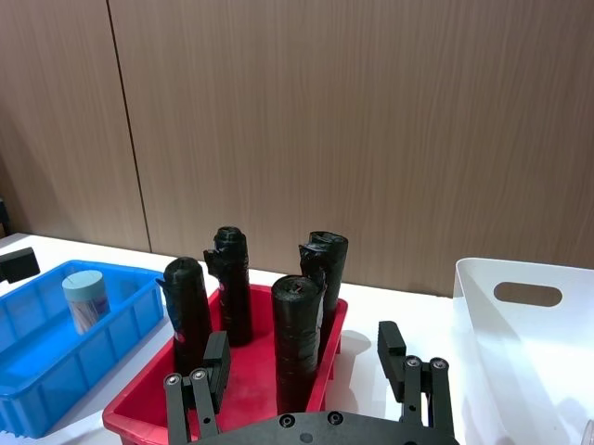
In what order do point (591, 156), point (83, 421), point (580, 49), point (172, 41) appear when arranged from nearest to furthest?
1. point (83, 421)
2. point (580, 49)
3. point (591, 156)
4. point (172, 41)

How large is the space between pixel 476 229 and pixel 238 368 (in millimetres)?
394

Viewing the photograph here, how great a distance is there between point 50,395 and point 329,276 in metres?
0.313

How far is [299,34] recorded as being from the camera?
53.0 centimetres

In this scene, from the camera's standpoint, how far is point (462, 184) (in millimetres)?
529

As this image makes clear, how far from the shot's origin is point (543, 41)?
44.2 centimetres

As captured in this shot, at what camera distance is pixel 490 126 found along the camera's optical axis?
19.37 inches

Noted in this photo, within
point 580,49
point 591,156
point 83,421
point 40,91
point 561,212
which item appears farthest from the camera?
point 40,91

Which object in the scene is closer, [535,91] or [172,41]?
[535,91]

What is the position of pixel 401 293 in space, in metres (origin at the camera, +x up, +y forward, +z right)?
(-0.119, 0.614, 0.178)

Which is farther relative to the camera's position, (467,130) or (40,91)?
(40,91)

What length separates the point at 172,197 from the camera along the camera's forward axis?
2.302 feet

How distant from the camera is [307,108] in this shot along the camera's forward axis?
1.846 ft

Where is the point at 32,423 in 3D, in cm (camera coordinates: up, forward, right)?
(-19.5, 35.2, -25.5)

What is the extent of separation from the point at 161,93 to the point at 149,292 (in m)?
0.346

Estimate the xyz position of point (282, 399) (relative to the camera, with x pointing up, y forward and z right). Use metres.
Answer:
(-0.171, 0.353, -0.012)

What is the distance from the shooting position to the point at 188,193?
2.252 ft

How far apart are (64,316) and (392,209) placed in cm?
53.2

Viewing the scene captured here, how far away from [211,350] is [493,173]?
49.6 centimetres

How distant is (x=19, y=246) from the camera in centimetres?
80.9

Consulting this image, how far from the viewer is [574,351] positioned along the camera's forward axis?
457 mm

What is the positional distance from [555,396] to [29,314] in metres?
0.679

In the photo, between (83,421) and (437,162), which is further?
(437,162)
